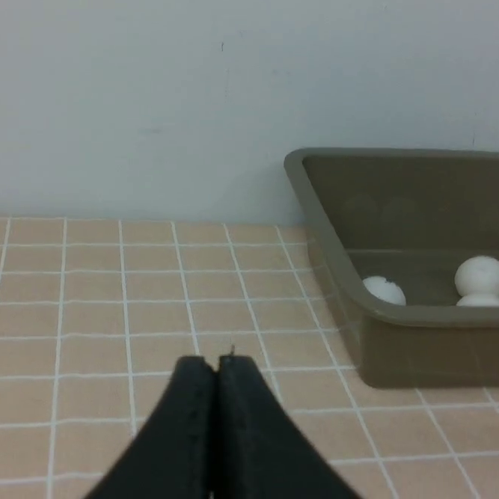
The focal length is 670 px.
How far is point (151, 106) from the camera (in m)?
0.553
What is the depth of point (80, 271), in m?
0.530
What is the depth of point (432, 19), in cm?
53.2
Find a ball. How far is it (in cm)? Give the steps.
Pixel: (483, 277)
Opposite edges: (481, 293), (483, 255)
Size in pixels = sqrt((483 - 481)^2 + (293 - 255)^2) = 38 px
Real size: about 2.9 cm
Depth = focal length * real size / size in pixels = 670 * 2.9 / 38 = 51.1 cm
